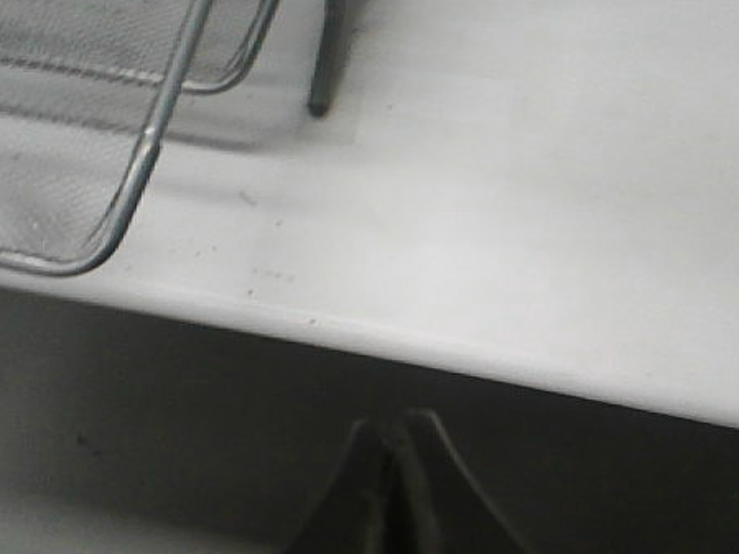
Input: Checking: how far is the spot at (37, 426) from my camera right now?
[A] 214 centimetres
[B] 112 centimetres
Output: [B] 112 centimetres
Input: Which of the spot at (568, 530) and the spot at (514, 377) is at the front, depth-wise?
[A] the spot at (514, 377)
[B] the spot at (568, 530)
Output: [A] the spot at (514, 377)
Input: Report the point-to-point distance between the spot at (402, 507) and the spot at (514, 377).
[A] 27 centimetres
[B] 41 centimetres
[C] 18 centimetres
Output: [A] 27 centimetres
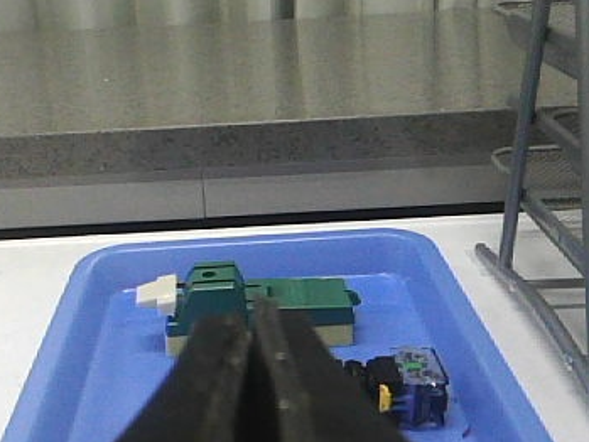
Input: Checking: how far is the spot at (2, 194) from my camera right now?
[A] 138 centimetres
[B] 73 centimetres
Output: [B] 73 centimetres
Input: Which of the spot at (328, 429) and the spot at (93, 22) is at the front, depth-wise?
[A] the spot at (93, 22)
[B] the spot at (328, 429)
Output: [B] the spot at (328, 429)
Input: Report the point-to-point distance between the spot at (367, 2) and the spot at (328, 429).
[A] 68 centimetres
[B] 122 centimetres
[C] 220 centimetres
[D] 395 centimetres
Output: [B] 122 centimetres
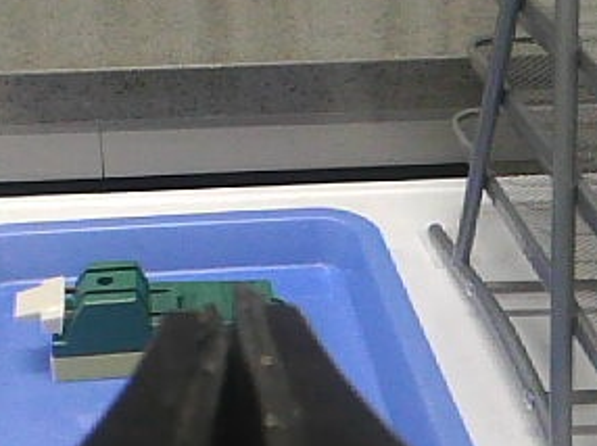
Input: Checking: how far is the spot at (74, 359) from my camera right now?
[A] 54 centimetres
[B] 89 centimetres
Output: [A] 54 centimetres
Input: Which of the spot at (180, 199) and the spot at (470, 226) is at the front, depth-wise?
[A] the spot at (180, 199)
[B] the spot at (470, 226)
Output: [B] the spot at (470, 226)
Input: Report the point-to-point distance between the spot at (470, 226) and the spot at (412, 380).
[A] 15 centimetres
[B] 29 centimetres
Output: [A] 15 centimetres
